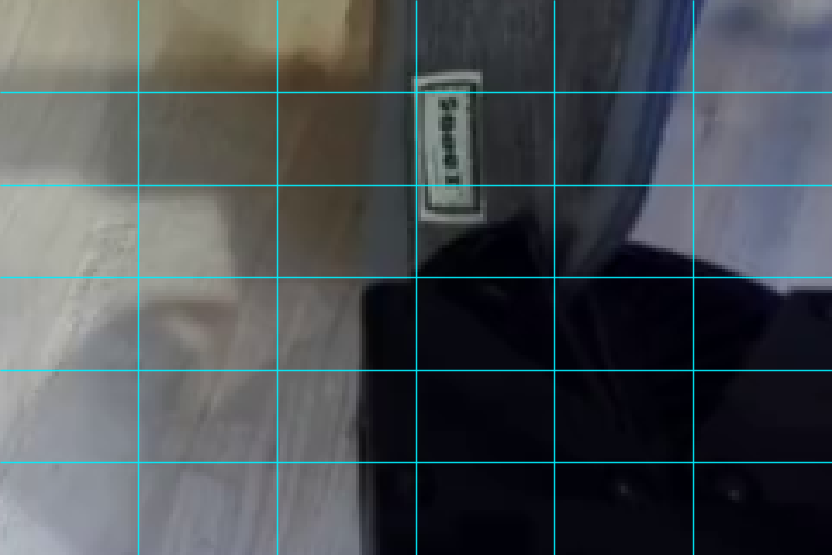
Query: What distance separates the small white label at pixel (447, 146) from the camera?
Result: 20.6 centimeters.
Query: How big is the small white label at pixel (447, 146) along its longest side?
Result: 3.6 centimeters.
